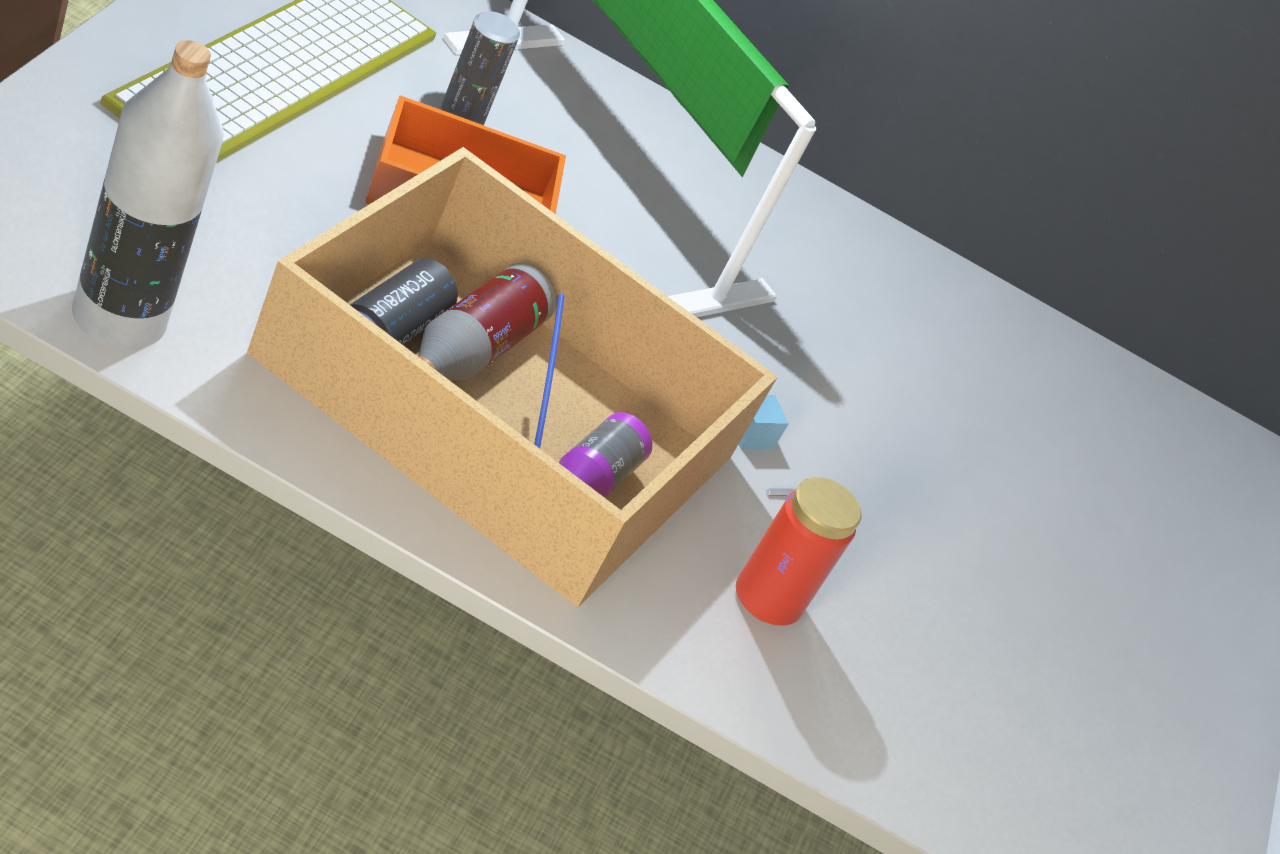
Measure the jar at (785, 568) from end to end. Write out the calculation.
Real size ≈ 15.2 cm
Opposite edges: (754, 616), (841, 485)
Size in the image = √((841 - 754)² + (616 - 485)²) = 157 px
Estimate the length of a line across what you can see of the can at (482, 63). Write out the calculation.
Real size ≈ 12.3 cm
Opposite edges: (462, 117), (502, 14)
Size in the image = √((502 - 462)² + (117 - 14)²) = 110 px
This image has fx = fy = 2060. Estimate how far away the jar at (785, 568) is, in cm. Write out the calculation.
Depth = focal length · real size / size in the image = 2060 · 15.2 / 157 = 199.4 cm
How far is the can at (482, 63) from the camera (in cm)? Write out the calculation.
Depth = focal length · real size / size in the image = 2060 · 12.3 / 110 = 230.3 cm
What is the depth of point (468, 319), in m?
1.99
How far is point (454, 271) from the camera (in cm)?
214.4
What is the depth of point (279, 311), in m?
1.91
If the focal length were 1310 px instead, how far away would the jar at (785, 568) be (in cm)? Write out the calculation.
Depth = focal length · real size / size in the image = 1310 · 15.2 / 157 = 126.8 cm
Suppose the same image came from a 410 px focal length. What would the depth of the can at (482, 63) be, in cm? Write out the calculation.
Depth = focal length · real size / size in the image = 410 · 12.3 / 110 = 45.8 cm
